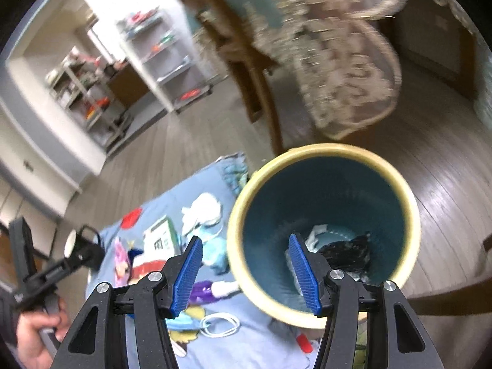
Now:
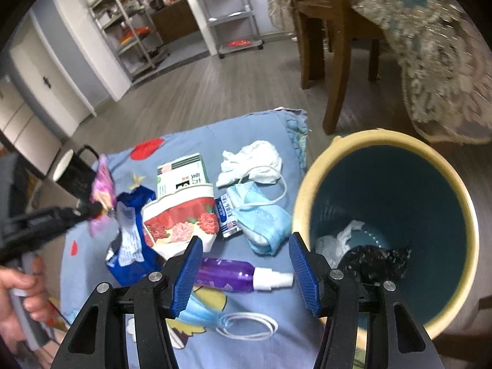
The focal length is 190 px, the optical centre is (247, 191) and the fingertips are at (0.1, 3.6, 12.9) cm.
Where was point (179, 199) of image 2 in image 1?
[157, 251]
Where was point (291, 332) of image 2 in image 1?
[250, 323]
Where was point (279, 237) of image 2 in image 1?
[222, 259]
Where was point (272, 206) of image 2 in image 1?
[215, 239]
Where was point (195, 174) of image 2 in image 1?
[164, 232]
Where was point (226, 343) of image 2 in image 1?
[211, 341]
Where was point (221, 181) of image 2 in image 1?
[184, 231]
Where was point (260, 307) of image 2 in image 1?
[224, 309]
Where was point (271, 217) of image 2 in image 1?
[214, 246]
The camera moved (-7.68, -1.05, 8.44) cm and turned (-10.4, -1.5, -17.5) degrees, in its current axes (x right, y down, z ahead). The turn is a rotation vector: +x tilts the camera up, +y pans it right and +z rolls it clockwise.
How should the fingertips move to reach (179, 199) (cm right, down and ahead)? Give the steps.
Same point in image 1: (157, 251)
Lens distortion: too large to triangulate
Depth ≈ 20.1 cm
Right of the camera ≈ -7.5 cm
Down from the camera ≈ 0.8 cm
From the fingertips = (right, down, depth) - fingertips = (-7.5, 0.8, 20.1) - (0.1, 3.6, 12.9) = (-7.6, -2.8, 7.2) cm
Between the fingers? no
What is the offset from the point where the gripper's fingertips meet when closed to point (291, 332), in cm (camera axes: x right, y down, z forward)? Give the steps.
Same point in image 1: (250, 323)
Lens distortion: too large to triangulate
Depth ≈ 14.0 cm
Right of the camera ≈ 4.2 cm
Down from the camera ≈ 13.3 cm
From the fingertips = (right, down, depth) - fingertips = (4.2, 13.3, 14.0) - (0.1, 3.6, 12.9) = (4.1, 9.7, 1.1) cm
Between the fingers? no
